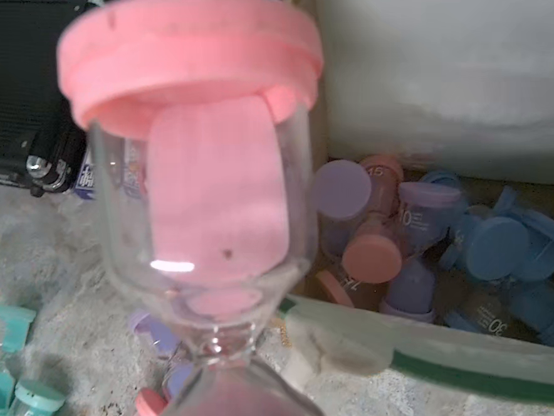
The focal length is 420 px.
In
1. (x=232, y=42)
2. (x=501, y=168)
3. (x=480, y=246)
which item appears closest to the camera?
(x=232, y=42)

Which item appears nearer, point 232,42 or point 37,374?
point 232,42

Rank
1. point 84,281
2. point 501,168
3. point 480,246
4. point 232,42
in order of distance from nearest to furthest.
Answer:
point 232,42 → point 480,246 → point 501,168 → point 84,281

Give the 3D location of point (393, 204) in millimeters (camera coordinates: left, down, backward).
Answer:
(-92, -1, -346)

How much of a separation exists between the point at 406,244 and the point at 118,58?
0.30m

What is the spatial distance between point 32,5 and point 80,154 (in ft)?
0.56

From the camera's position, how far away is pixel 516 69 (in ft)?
0.84

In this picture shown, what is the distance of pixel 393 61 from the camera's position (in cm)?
26.8

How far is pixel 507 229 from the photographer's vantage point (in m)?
0.29

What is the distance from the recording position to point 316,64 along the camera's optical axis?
0.08 m

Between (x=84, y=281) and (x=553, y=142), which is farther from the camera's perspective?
(x=84, y=281)

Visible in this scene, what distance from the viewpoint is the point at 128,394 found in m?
0.37

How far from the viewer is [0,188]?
0.47 metres

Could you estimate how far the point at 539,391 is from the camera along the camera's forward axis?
145 millimetres

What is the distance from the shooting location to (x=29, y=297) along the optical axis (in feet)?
1.37

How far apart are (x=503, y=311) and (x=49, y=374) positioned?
0.41 m

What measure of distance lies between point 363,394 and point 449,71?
239 millimetres

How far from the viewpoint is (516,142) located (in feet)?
1.06

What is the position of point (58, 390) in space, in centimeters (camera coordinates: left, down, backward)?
(21.2, 16.5, -37.9)

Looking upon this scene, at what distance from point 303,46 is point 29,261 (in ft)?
1.50

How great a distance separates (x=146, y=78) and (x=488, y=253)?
28.8 cm

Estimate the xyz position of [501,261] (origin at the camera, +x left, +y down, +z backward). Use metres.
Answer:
(-0.152, 0.036, -0.299)
